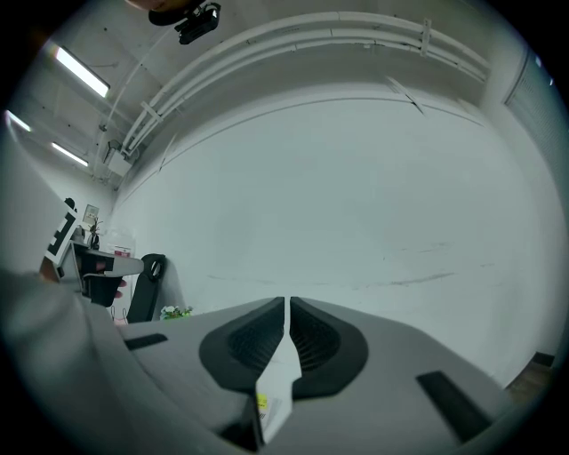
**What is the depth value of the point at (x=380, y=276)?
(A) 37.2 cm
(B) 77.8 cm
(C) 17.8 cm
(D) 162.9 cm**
A

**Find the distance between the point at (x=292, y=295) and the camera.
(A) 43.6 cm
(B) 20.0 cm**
A

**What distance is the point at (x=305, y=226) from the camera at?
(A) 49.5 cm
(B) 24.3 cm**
A

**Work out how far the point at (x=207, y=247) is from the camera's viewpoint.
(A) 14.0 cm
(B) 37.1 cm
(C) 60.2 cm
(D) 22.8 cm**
C

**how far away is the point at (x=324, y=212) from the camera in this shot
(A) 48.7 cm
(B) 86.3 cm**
A

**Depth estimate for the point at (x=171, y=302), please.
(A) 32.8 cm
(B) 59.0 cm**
B

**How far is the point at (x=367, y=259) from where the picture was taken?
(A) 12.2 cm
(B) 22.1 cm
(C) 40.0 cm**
C

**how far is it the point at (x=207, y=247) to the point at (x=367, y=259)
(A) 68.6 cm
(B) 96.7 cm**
A

